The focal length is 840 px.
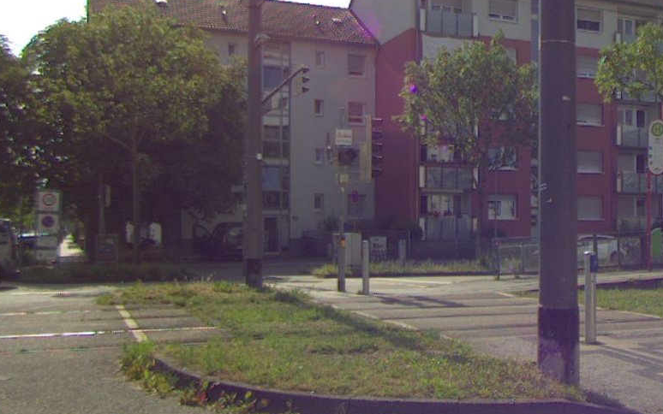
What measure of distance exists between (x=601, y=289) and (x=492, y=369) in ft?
29.3

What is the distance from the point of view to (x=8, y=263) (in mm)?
23389

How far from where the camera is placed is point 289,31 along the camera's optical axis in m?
47.0

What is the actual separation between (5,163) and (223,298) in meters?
25.6

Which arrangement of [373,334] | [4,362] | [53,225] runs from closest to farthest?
[4,362], [373,334], [53,225]

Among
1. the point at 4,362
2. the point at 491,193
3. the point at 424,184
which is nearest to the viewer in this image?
the point at 4,362

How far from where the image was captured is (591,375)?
7517mm

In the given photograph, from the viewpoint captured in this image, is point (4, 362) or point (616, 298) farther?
point (616, 298)

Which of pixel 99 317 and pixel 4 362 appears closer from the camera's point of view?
pixel 4 362

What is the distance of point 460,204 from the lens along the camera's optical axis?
44987 mm

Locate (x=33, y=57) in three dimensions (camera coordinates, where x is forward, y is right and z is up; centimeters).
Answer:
(3947, -1260, 623)

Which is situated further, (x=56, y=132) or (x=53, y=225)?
(x=56, y=132)

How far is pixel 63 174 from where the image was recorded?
3458 centimetres

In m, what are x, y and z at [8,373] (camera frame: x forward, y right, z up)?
(8.41, -2.91, -1.48)

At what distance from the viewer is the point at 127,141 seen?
34.8 m

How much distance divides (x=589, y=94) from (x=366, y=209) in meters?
14.5

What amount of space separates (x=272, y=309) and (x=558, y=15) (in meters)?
7.78

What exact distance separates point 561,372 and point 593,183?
42602mm

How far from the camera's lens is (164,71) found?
1346 inches

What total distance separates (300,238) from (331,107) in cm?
767

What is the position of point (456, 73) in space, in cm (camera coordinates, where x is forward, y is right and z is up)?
(3018, 453, 465)

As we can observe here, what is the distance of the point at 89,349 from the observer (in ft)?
32.3

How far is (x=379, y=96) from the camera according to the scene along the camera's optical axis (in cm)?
4774
